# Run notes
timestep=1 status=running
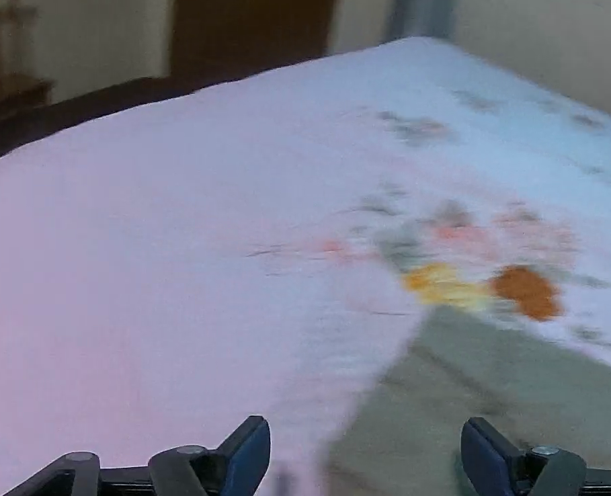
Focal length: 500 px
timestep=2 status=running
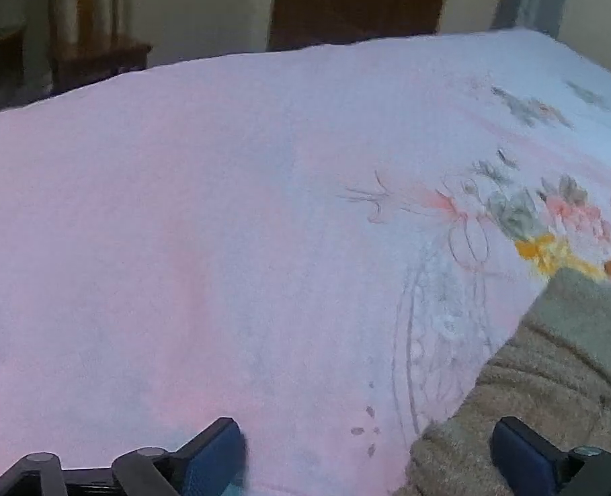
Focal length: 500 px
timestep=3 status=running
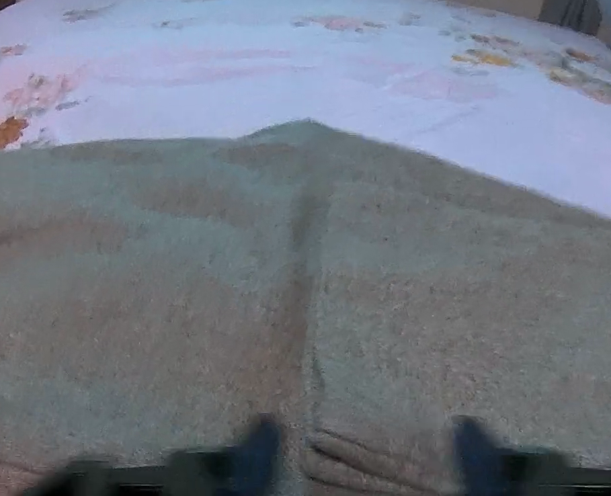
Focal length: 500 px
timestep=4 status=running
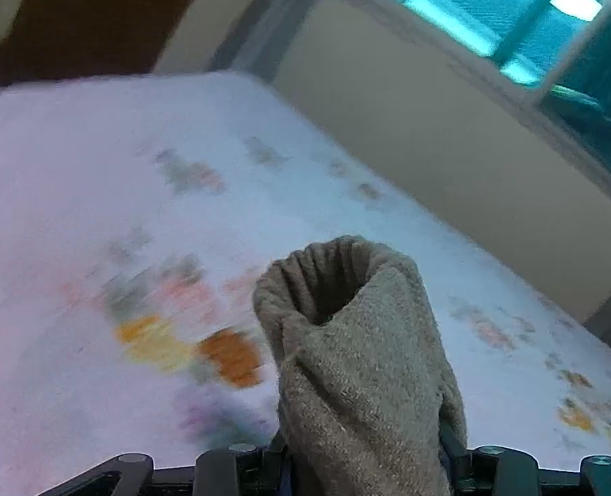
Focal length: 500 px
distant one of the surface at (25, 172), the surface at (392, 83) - the surface at (392, 83)
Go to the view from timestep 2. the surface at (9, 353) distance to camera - 0.158 metres
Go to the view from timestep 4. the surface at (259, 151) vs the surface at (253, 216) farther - the surface at (259, 151)
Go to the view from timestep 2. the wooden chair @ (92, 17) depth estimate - 1.504 metres
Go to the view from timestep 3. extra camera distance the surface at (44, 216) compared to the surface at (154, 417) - 0.076 metres
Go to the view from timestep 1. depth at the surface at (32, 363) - 0.212 metres
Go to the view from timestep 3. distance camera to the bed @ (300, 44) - 0.574 metres
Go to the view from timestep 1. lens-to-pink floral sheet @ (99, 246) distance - 0.295 metres
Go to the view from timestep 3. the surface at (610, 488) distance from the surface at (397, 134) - 0.329 metres
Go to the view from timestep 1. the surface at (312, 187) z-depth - 0.402 metres
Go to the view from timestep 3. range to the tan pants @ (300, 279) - 0.189 metres
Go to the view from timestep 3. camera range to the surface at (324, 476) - 0.123 metres
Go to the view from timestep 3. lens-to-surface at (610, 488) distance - 0.068 metres
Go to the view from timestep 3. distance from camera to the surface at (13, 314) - 0.171 metres
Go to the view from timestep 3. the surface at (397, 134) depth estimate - 0.371 metres
